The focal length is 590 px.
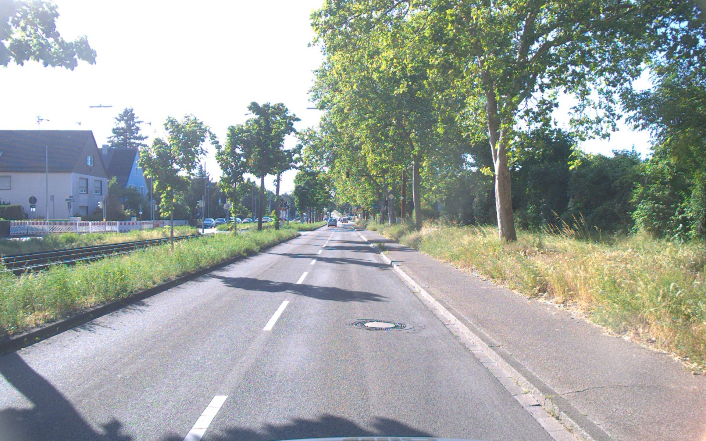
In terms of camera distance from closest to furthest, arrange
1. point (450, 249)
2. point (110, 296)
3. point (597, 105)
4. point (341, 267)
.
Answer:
point (110, 296), point (450, 249), point (341, 267), point (597, 105)

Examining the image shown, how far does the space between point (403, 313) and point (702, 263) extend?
5379 mm

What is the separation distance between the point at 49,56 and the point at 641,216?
18198mm

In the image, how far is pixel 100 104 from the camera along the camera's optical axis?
42.4m

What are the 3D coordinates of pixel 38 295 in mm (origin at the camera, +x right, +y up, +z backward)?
(-4812, -1120, -8913)

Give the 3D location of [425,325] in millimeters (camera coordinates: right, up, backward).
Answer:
(991, -1537, -8786)

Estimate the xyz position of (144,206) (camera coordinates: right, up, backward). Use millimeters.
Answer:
(-28746, 1370, -79744)

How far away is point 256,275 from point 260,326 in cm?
741

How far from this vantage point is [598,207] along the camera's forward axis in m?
25.3

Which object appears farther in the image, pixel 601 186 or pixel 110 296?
pixel 601 186

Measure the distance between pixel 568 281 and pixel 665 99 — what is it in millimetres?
7726

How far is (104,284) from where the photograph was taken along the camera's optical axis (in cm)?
995

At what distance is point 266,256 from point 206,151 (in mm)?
6518

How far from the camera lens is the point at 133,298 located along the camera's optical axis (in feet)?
35.0

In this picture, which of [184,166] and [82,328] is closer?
[82,328]

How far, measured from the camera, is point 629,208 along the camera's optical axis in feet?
72.8

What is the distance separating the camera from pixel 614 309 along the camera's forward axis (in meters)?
7.79

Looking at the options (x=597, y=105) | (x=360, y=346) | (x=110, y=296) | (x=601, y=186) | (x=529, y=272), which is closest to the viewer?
(x=360, y=346)

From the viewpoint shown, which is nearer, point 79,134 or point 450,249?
point 450,249

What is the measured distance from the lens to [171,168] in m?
17.6

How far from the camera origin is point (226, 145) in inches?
1149

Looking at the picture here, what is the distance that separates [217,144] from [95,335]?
70.7 feet

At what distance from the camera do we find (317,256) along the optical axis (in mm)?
24145
